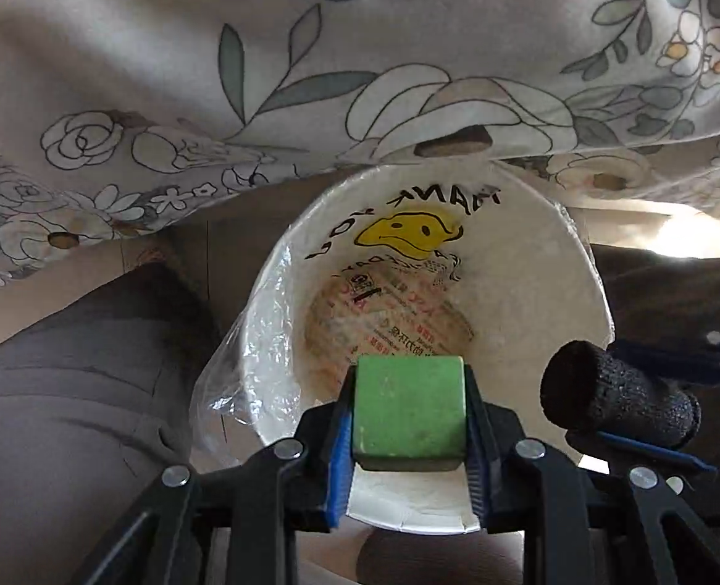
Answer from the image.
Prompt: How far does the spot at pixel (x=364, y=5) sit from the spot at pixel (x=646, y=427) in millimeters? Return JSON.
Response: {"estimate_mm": 161}

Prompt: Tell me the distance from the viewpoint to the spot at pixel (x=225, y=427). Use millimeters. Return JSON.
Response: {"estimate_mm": 182}

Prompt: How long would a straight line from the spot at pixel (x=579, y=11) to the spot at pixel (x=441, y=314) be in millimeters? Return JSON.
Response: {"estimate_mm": 439}

